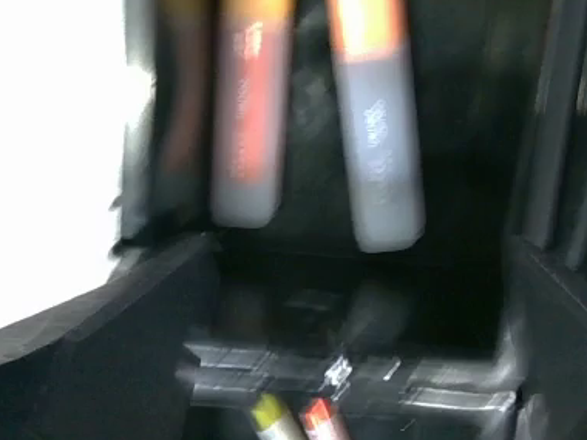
Looking at pixel (533,343) and pixel (428,263), the one further back is pixel (428,263).
Seen from the camera, pixel (130,382) lies at a depth of 4 in.
Out of pixel (521,67) and pixel (258,189), the one further from the camera is pixel (258,189).
